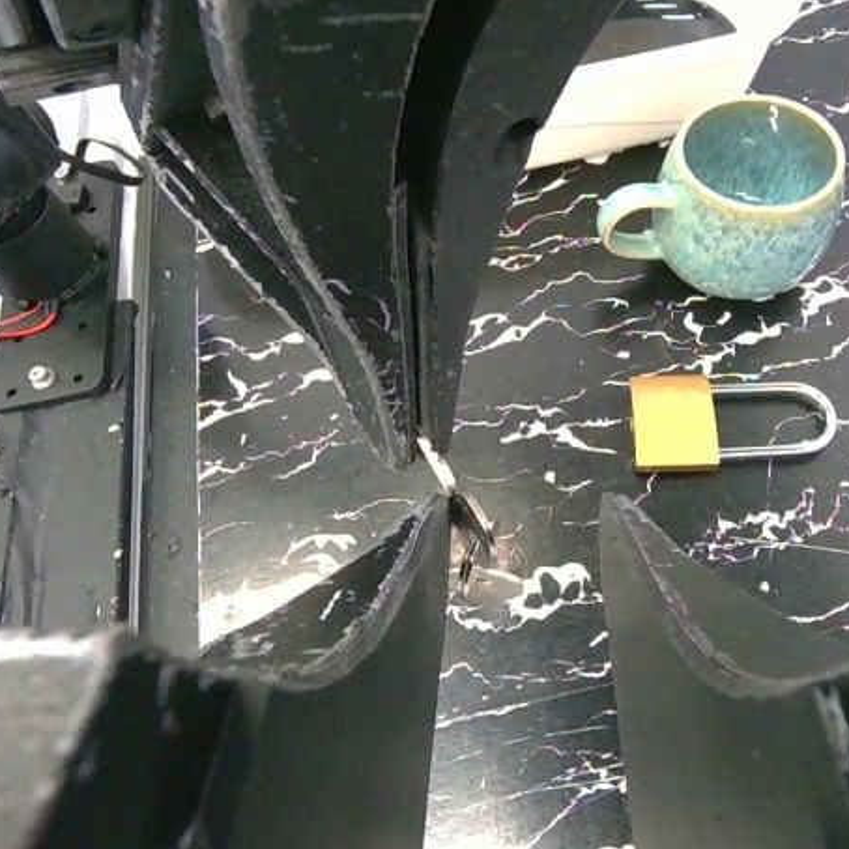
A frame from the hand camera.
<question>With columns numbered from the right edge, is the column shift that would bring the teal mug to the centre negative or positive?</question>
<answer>positive</answer>
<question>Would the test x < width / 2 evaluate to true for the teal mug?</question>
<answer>no</answer>
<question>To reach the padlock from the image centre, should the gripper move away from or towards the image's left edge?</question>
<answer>away from</answer>
